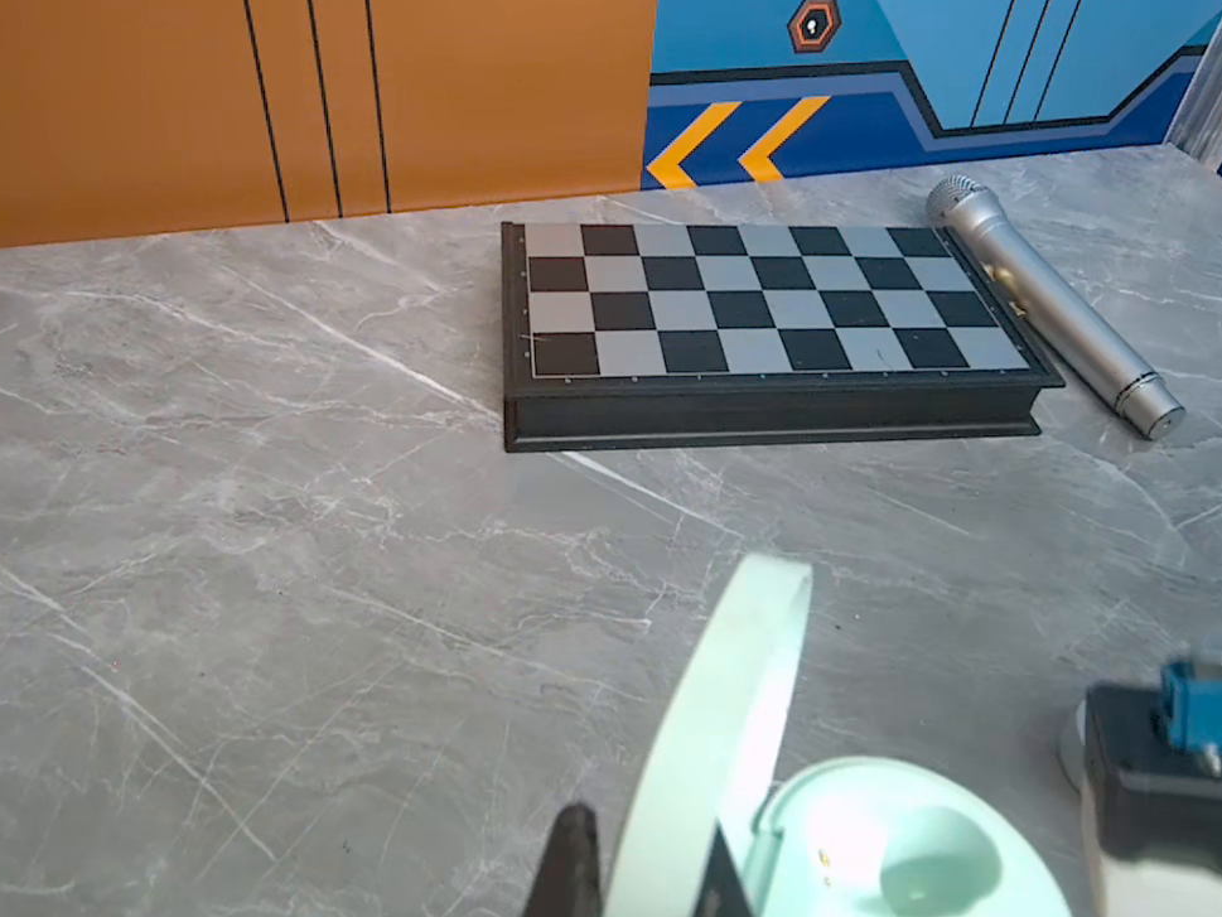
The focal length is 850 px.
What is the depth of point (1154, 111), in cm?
85.0
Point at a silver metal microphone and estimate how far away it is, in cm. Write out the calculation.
Location: (964, 206)
Edges: (939, 183), (1173, 428)
Span in pixels = sqrt((1173 - 939)**2 + (428 - 183)**2) = 339 px
Physical span ~ 23.0 cm
Distance = focal length * physical span / span in pixels = 850 * 23.0 / 339 = 57.7 cm
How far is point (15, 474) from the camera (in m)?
0.419
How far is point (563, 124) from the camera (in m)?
0.651
